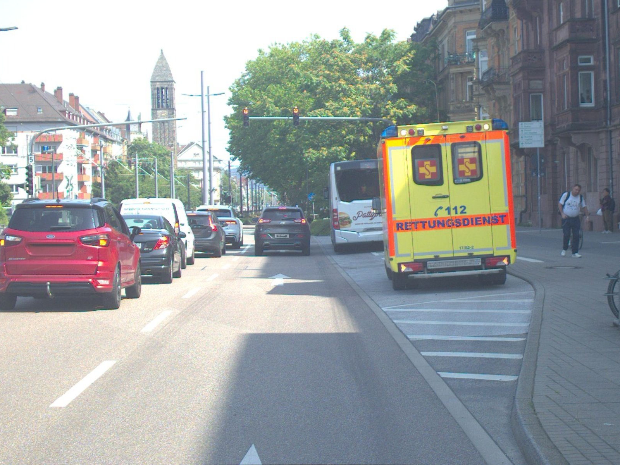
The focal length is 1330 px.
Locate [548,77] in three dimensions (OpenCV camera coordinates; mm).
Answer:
(11663, -7541, 64962)

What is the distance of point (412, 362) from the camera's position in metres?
12.9

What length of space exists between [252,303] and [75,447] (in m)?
12.1

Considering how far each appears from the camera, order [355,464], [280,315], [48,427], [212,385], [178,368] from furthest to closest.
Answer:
[280,315] → [178,368] → [212,385] → [48,427] → [355,464]

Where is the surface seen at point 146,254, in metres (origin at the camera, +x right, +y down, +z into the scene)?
(-2.64, 0.36, 21.40)

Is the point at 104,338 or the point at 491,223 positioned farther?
the point at 491,223

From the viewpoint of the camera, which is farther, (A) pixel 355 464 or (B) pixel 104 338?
(B) pixel 104 338

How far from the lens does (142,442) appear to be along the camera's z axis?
27.9ft

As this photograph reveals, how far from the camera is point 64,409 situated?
9954 mm

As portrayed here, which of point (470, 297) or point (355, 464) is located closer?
point (355, 464)

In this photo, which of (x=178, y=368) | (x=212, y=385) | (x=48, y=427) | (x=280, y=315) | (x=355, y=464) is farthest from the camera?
(x=280, y=315)

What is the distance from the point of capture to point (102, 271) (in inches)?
736

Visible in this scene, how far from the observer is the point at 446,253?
21.8 metres

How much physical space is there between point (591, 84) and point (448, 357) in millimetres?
42714

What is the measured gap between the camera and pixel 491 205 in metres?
21.8

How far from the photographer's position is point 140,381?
11408mm

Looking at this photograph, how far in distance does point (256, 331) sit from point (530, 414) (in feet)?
24.0

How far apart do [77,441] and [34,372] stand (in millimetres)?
3600

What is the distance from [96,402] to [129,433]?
4.83 ft

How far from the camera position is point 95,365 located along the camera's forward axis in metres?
12.7

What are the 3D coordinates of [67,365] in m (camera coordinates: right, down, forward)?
(-2.31, 1.26, 12.67)

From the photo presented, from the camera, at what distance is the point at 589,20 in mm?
53823

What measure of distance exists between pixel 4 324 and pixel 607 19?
41319 mm
